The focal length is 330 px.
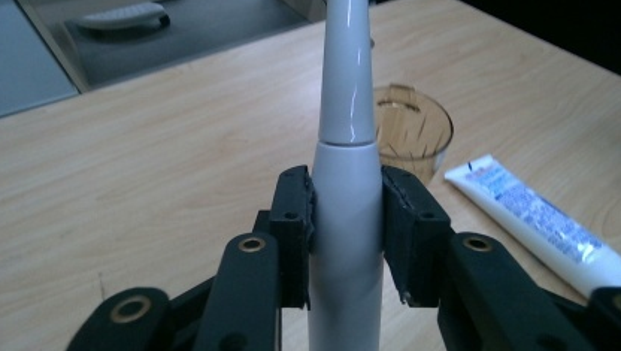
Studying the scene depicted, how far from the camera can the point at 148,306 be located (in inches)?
2.24

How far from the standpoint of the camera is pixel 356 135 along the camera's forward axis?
0.291ft

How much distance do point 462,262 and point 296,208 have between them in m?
0.038

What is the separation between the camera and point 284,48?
0.476 m

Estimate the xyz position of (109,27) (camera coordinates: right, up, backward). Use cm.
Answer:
(-92.5, 68.1, -148.0)

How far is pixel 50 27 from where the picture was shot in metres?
1.089

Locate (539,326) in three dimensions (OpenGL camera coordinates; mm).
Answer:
(34, -23, -48)

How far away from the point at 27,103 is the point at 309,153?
1303mm

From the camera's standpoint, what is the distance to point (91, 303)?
0.246 meters

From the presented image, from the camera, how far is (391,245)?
3.52 inches

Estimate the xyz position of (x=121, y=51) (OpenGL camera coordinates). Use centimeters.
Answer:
(-86.5, 56.8, -147.2)

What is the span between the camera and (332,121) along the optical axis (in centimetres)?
9.0

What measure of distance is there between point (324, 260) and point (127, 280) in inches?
9.04

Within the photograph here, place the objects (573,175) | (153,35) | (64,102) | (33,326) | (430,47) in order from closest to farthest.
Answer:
1. (33,326)
2. (573,175)
3. (64,102)
4. (430,47)
5. (153,35)

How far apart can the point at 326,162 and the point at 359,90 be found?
0.071 feet

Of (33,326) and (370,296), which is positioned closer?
(370,296)

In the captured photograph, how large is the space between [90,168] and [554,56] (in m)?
0.623

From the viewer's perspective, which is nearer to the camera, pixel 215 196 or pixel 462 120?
pixel 215 196

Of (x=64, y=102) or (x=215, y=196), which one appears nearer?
(x=215, y=196)

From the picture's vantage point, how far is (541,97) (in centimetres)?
40.8

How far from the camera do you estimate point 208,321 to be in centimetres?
5.0

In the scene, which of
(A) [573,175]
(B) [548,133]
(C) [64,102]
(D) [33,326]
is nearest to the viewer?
(D) [33,326]

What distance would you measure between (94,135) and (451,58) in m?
0.472
